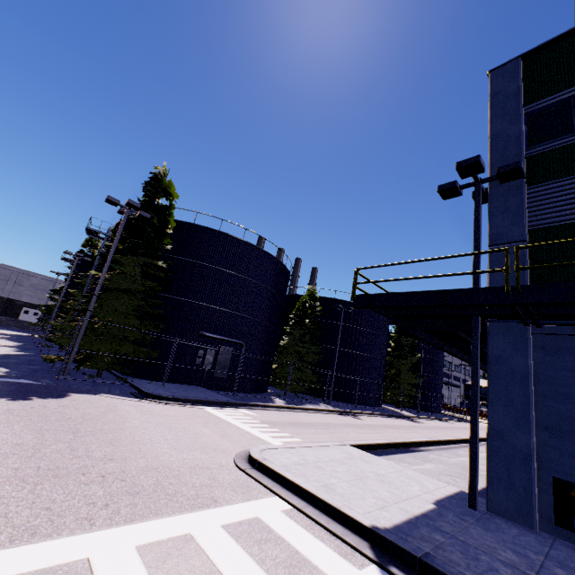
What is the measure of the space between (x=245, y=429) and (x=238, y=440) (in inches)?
78.5

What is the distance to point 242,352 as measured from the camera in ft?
70.4

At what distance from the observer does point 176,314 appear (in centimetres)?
2139

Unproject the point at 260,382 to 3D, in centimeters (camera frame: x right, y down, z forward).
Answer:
(-244, 844, 2559)

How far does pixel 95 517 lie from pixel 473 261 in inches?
430

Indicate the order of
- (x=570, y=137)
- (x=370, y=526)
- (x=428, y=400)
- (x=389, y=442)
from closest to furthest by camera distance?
(x=370, y=526) → (x=570, y=137) → (x=389, y=442) → (x=428, y=400)

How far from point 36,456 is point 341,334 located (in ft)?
106

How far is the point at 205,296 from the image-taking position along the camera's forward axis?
22281mm

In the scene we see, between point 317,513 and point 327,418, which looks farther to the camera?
point 327,418

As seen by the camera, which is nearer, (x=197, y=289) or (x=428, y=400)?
(x=197, y=289)

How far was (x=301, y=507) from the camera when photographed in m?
6.00

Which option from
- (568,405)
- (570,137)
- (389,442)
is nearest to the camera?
(568,405)

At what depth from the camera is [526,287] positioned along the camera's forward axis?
5.92 metres

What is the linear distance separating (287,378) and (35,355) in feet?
66.3

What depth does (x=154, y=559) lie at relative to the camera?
152 inches

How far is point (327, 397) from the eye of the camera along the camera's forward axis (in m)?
33.8

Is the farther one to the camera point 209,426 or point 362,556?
point 209,426

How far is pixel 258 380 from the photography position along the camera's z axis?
83.0 ft

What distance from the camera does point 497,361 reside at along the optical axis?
8164 millimetres

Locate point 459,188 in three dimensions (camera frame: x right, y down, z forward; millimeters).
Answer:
(6120, -3531, 10227)

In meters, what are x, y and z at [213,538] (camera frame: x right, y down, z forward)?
(-1.17, 3.96, 4.54)

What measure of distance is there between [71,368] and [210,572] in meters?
19.3

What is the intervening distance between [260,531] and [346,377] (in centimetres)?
3144
